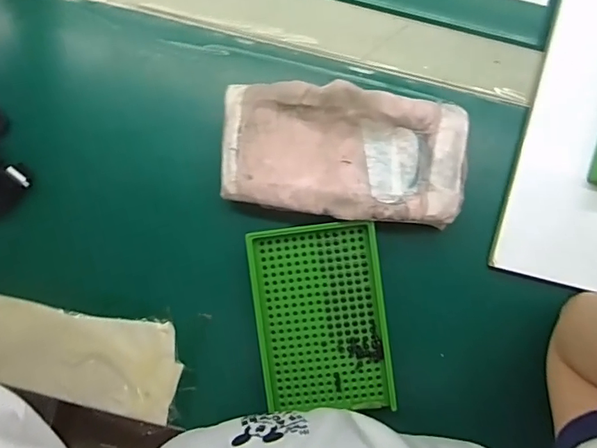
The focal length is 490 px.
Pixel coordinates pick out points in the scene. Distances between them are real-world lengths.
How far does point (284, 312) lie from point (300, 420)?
3.21 inches

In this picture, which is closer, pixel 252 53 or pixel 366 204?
pixel 366 204

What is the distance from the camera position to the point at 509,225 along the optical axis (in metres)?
0.36

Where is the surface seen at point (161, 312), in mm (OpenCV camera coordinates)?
(-104, 67, 375)

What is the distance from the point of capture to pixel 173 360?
374mm

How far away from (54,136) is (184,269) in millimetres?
141

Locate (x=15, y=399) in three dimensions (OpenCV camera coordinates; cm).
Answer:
(-13.6, 8.4, 23.6)

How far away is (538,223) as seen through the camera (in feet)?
1.17

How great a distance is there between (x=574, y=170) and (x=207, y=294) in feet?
0.92

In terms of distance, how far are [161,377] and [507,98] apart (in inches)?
12.96

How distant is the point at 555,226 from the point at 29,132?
0.40 metres

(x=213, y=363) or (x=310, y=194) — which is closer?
(x=310, y=194)

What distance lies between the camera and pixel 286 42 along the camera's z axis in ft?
1.20

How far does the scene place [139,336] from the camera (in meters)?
0.37

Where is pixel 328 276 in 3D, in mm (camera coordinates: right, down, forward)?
(22, 38, 357)

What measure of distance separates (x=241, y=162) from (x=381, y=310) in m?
0.14

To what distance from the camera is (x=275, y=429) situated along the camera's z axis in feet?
0.95

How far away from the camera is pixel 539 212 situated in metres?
0.35

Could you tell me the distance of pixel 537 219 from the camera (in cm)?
35.5

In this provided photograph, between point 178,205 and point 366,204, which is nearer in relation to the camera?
point 366,204

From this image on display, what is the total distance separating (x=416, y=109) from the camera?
330 mm
